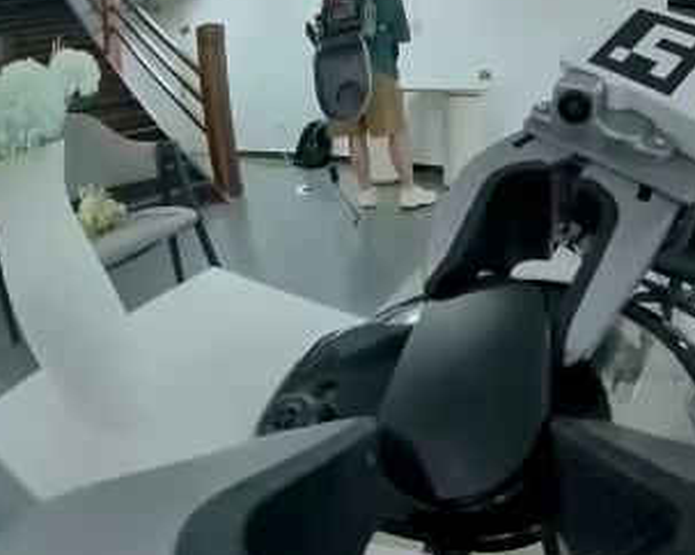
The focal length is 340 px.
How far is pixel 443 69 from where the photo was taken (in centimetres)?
246.4

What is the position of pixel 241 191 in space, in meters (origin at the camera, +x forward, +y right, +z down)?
(2.871, -0.876, -0.683)

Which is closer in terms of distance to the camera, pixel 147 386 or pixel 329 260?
pixel 147 386

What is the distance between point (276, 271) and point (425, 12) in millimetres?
2363

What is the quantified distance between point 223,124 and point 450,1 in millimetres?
1989

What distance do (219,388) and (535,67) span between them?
277.2cm

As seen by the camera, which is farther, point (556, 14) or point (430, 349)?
point (556, 14)

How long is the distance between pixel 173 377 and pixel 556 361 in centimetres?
37.7

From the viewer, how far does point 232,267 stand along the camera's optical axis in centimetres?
190.3

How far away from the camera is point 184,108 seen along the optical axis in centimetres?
271.5

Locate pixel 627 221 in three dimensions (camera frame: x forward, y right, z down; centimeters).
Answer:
(11.5, 11.8, -2.4)

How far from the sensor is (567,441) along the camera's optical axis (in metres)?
0.070

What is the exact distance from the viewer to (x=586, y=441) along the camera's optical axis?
0.210 feet

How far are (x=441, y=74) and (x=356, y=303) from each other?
213.0 cm

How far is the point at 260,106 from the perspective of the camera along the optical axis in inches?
151.83

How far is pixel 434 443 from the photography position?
9.6 cm

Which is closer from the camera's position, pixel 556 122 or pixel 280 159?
pixel 556 122

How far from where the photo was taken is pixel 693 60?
0.089 metres

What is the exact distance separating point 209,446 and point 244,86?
174.34 inches

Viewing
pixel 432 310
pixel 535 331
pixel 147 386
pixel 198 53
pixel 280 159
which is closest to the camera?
pixel 535 331

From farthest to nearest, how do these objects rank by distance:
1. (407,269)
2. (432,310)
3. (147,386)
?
1. (407,269)
2. (147,386)
3. (432,310)

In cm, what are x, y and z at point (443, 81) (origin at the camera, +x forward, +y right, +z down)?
(247.0, 69.9, -158.9)

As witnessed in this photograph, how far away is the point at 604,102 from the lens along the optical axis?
126 millimetres
